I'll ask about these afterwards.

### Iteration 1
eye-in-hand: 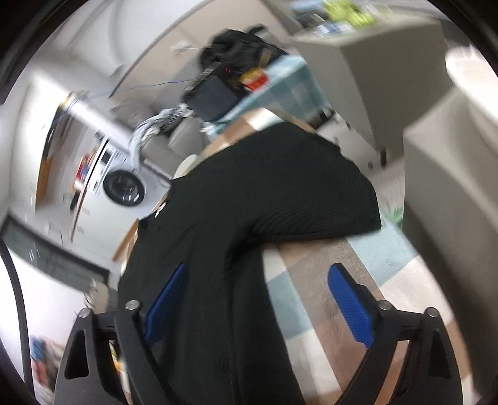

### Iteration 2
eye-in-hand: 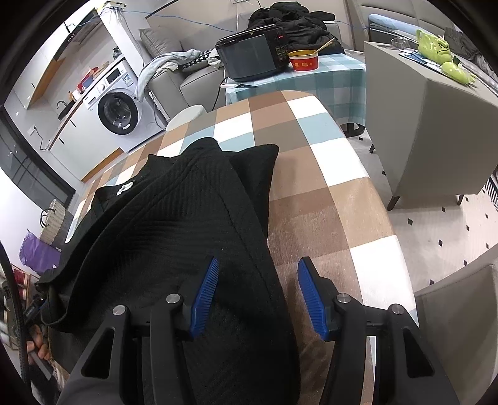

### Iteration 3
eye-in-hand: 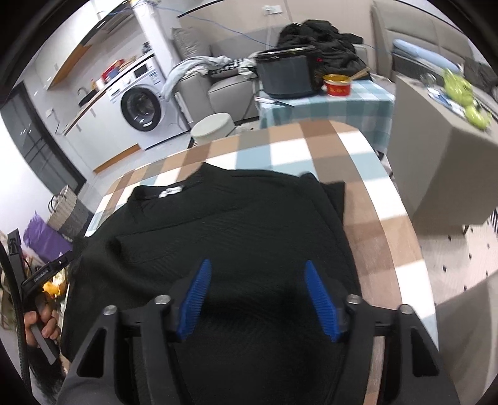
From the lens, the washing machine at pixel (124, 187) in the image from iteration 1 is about 174 cm away.
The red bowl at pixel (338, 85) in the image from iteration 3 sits 60 cm from the camera.
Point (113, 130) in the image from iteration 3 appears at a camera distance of 166 cm.
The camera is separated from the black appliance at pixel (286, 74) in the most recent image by 62 cm.
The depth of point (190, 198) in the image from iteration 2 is 18 cm.
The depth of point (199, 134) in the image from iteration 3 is 114 cm.
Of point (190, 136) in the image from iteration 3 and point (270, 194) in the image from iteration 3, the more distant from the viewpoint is point (190, 136) in the image from iteration 3.
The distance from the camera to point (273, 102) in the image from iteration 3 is 71 cm.
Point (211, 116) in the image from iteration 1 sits 82 cm from the camera.
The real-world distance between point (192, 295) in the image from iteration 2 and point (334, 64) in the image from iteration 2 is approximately 92 cm.
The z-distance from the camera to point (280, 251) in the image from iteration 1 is 20 cm.
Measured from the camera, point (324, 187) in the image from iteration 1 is 19 cm away.
